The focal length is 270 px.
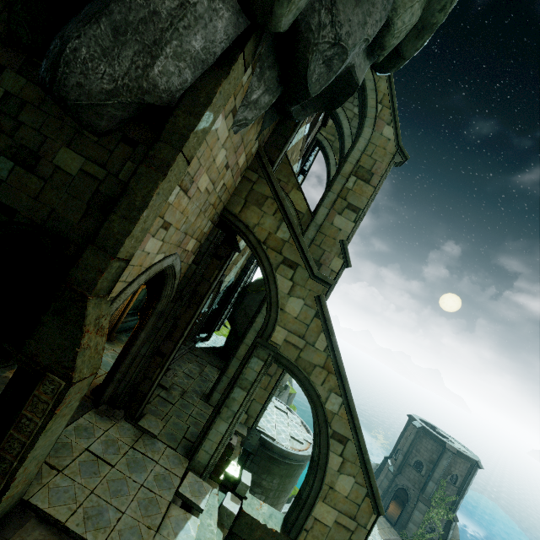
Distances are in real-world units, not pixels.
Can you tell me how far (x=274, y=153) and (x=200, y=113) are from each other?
187 inches

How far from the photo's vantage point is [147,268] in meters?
6.47

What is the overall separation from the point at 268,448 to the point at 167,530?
23.6 ft

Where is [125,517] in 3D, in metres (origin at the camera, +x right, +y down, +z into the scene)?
(-3.32, 5.69, 6.20)

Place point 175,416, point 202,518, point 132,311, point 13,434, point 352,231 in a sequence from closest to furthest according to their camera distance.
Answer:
1. point 13,434
2. point 202,518
3. point 175,416
4. point 352,231
5. point 132,311

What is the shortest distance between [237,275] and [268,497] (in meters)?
13.7

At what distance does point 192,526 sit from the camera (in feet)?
22.8

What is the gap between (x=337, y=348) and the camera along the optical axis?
29.3ft

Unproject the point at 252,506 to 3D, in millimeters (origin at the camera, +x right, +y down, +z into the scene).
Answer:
(-578, 7910, 9023)

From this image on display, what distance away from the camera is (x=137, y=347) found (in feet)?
29.6

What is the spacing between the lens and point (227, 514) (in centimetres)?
828

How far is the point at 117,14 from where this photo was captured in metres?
4.52

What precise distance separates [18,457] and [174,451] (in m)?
5.05

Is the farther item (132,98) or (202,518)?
(202,518)

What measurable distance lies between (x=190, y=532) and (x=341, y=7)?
509 inches

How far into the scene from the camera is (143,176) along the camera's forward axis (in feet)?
17.3

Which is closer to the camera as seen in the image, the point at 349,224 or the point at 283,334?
the point at 283,334

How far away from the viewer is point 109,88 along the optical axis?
15.6 feet

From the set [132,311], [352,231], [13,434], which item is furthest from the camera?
[132,311]

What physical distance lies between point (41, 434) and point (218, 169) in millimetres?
6740

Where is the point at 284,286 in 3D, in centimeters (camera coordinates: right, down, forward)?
(50, 56, 918)

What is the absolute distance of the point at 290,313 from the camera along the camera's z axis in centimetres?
912

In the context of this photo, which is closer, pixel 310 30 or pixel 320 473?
pixel 310 30
